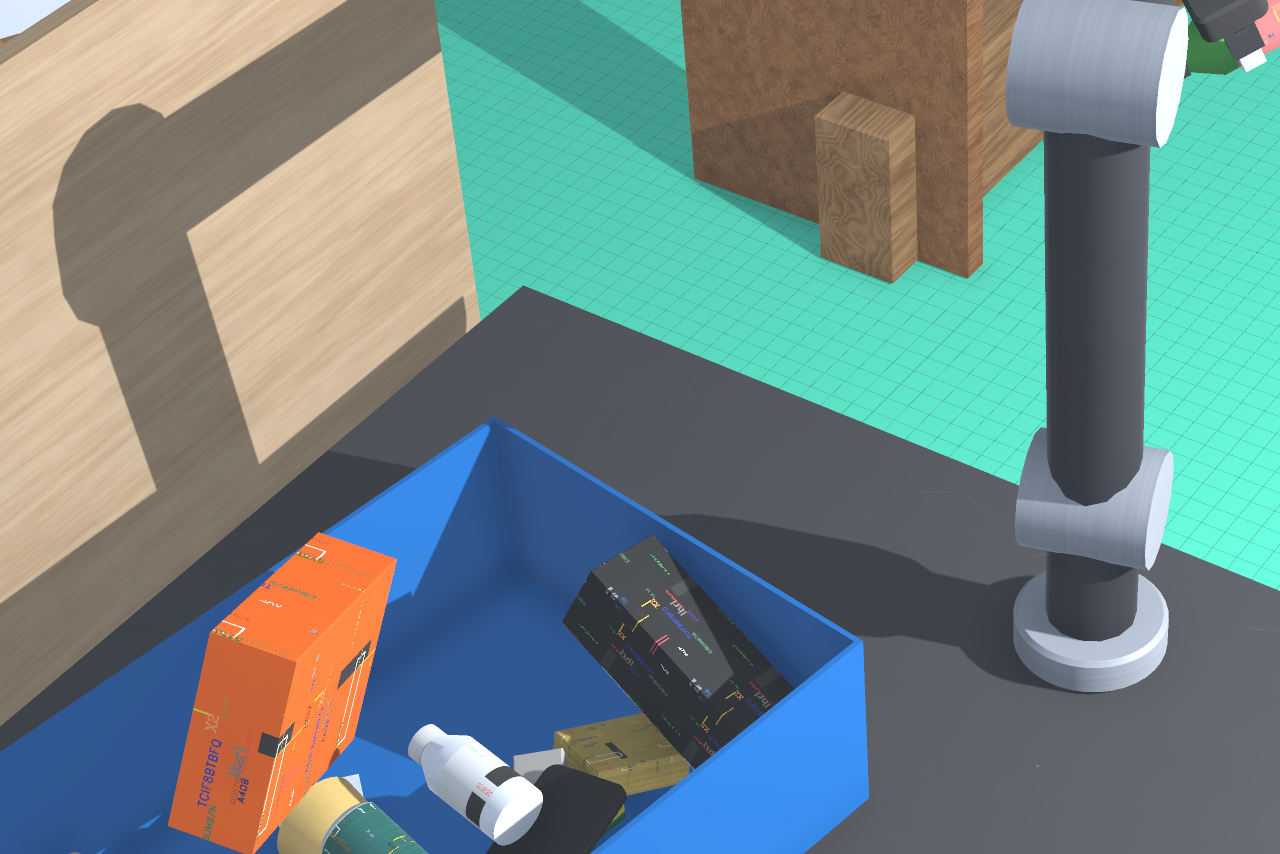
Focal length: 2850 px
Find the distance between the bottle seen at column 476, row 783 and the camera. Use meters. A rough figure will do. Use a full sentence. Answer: The distance between the camera and the bottle seen at column 476, row 783 comes out to 2.1 metres.
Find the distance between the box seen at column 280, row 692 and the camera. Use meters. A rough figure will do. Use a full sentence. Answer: The distance between the camera and the box seen at column 280, row 692 comes out to 2.0 metres.
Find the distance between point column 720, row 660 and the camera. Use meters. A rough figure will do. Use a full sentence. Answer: The distance between the camera and point column 720, row 660 comes out to 2.1 metres.
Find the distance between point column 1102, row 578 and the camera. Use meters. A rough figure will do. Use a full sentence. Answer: The distance between the camera and point column 1102, row 578 comes out to 2.2 metres.
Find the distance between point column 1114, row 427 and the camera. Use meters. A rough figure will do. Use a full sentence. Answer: The distance between the camera and point column 1114, row 427 comes out to 2.1 metres.
